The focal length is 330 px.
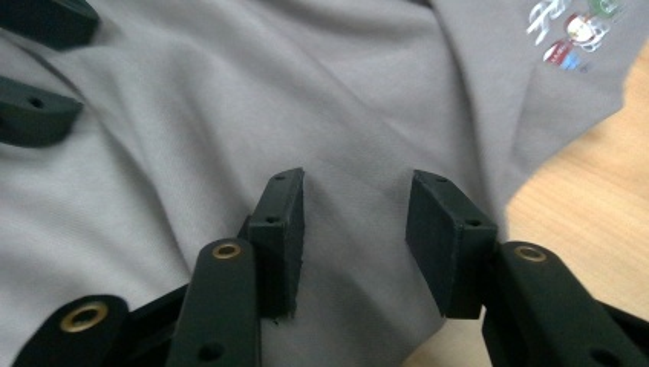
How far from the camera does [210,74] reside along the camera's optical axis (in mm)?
114

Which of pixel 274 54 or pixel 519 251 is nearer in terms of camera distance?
pixel 519 251

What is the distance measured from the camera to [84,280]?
89mm

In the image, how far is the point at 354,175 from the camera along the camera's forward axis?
0.331ft

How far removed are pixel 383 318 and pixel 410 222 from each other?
0.026 m

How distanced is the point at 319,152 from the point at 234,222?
3.3cm

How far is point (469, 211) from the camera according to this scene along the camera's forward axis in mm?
71

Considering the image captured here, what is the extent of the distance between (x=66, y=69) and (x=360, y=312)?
4.82 inches

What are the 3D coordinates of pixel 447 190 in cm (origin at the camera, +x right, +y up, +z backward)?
(3.0, -0.2, -8.1)

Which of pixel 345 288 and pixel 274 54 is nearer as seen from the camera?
pixel 345 288

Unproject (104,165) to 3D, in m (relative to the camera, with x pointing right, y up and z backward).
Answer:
(-0.066, 0.005, -0.100)

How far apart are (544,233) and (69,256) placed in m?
0.148

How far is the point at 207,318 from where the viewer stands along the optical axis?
5.0 centimetres

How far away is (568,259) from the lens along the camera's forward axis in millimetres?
112

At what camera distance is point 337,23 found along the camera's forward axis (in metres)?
0.124

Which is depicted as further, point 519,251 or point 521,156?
point 521,156

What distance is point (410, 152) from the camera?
0.104 meters

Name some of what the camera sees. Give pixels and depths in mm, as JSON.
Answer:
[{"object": "small printed logo", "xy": [571, 31], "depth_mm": 131}]
